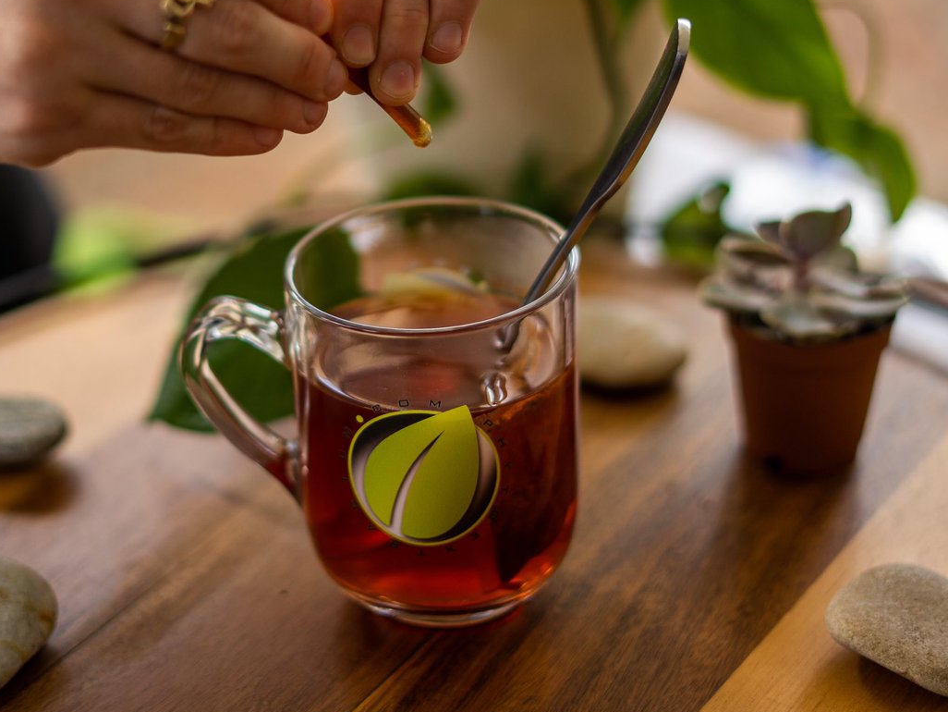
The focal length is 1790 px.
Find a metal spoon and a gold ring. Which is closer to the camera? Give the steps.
Metal spoon: at (622, 153), depth: about 50.6 cm
Gold ring: at (181, 6), depth: about 44.1 cm
Compare the depths: 44.1 < 50.6
Closer: gold ring
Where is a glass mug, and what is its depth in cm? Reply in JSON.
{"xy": [417, 402], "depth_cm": 49.3}
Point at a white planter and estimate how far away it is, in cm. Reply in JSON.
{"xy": [517, 88], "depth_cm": 74.4}
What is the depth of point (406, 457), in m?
0.484
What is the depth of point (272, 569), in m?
0.561
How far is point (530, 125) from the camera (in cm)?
75.2
